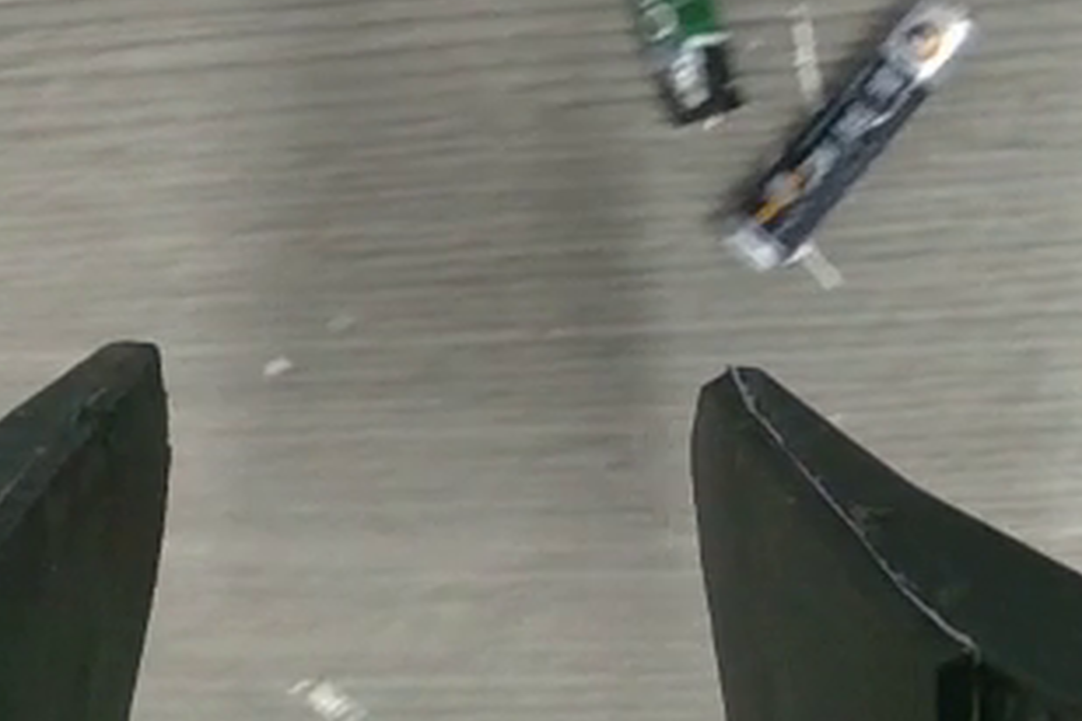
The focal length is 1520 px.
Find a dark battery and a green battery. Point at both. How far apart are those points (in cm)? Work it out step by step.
Dark battery: pixel (803, 187), depth ~ 19.9 cm
Green battery: pixel (681, 29), depth ~ 19.8 cm
Offset in the image plane ~ 2.6 cm
Depth offset = 19.9 - 19.8 = 0.1 cm
Total distance = sqrt(offset in the image plane**2 + depth offset**2) = sqrt(2.6**2 + 0.1**2) = 2.6 cm
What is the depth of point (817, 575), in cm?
9.9
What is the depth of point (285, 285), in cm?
21.8
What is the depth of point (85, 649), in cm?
11.7
